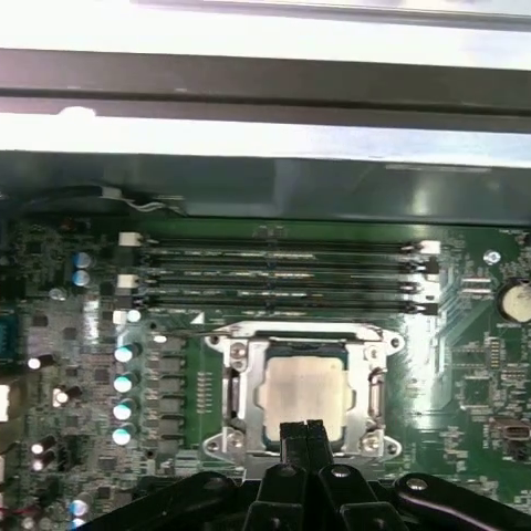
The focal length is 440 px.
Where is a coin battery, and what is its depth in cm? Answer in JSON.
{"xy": [522, 300], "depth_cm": 22.9}
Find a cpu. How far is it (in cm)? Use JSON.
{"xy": [304, 387], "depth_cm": 22.1}
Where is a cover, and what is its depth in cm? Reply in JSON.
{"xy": [248, 392], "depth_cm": 22.2}
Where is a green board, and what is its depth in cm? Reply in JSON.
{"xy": [479, 366], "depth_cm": 23.3}
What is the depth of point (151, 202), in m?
0.205
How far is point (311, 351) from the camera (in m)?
0.224
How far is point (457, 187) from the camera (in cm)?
15.2
